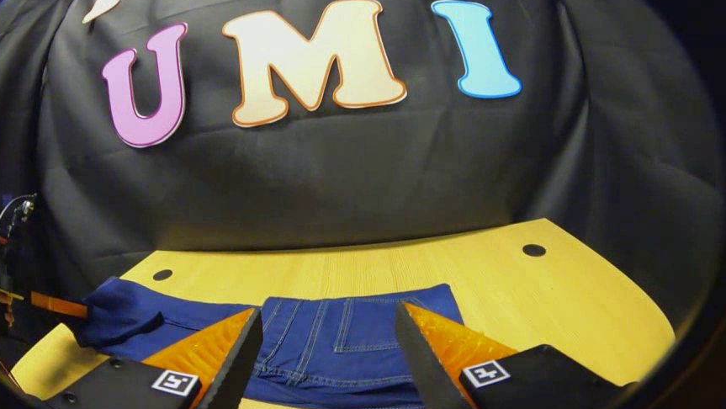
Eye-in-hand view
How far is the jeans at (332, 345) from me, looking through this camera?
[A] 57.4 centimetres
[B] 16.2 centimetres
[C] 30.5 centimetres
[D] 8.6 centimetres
C
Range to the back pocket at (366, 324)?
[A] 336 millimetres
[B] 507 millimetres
A
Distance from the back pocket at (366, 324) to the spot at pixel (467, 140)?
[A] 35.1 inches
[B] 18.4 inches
B
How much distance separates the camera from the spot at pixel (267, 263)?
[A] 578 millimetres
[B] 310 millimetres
A
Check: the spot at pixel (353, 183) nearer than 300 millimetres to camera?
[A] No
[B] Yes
A
